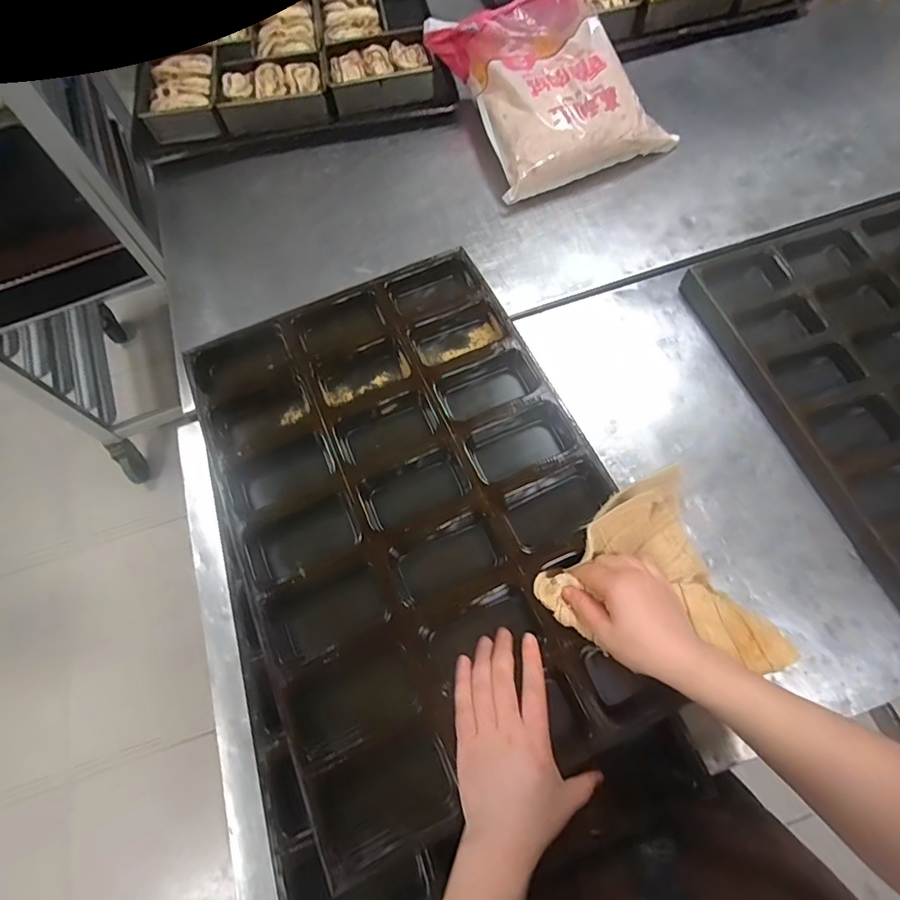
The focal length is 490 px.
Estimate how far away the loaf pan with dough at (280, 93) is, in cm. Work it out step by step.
Opposite edges: (216, 107), (325, 89)
Physical size ≈ 19.9 cm
Size in the image = √((325 − 216)² + (107 − 89)²) = 110 px
Distance = focal length × physical size ÷ size in the image = 490 × 19.9 ÷ 110 = 88.6 cm
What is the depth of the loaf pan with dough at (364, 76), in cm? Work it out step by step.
Opposite edges: (328, 83), (432, 64)
Physical size ≈ 19.5 cm
Size in the image = √((432 − 328)² + (83 − 64)²) = 106 px
Distance = focal length × physical size ÷ size in the image = 490 × 19.5 ÷ 106 = 90.1 cm
